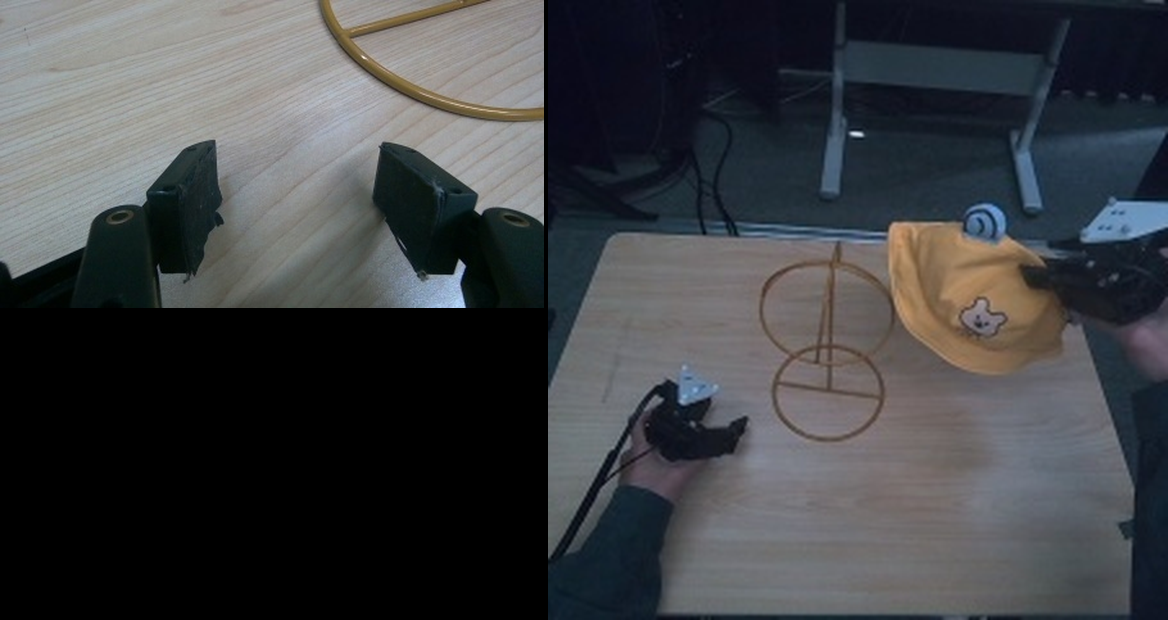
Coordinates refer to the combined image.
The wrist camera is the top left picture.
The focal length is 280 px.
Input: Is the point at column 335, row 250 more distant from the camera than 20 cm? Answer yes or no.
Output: No
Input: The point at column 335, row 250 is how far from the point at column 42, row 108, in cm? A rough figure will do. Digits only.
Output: 14
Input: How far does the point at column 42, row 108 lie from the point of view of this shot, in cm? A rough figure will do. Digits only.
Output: 13
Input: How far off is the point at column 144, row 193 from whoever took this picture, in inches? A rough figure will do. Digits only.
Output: 4
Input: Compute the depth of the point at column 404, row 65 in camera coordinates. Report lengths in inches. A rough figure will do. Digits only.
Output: 6
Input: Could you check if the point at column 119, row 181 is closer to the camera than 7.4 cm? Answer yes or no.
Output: No
